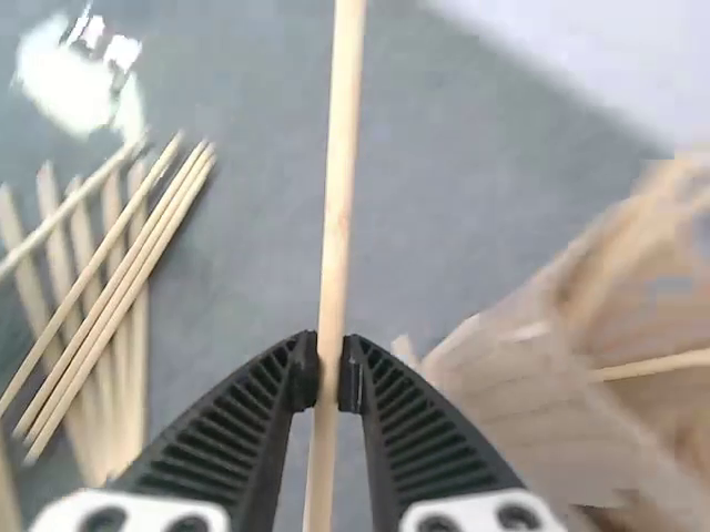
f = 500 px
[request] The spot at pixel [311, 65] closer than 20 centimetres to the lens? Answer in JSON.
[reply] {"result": false}
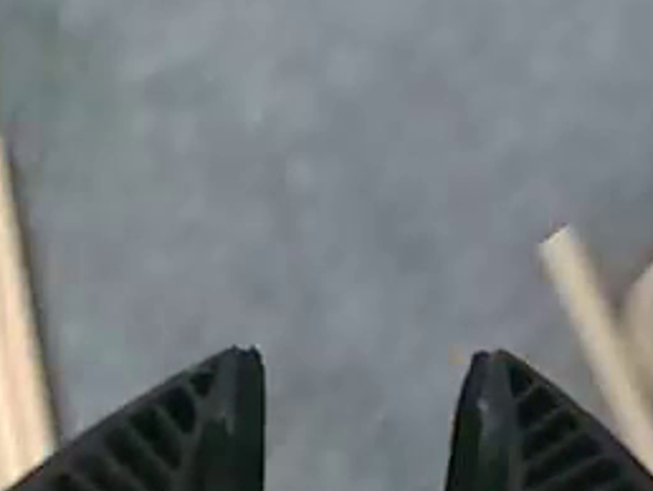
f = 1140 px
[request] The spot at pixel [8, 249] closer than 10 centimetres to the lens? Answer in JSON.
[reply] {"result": false}
